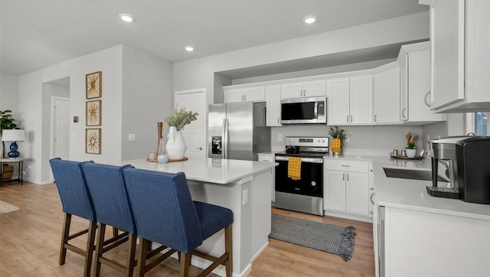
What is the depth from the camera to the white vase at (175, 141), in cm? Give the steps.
Edges: (175, 127), (170, 159)
Actual size across the line of sight ≈ 36.6 cm
Apparent size = √((175 − 170)² + (159 − 127)²) = 32 px
Focal length ≈ 230 px
Distance from the camera = focal length × actual size / apparent size = 230 × 36.6 / 32 = 263.1 cm
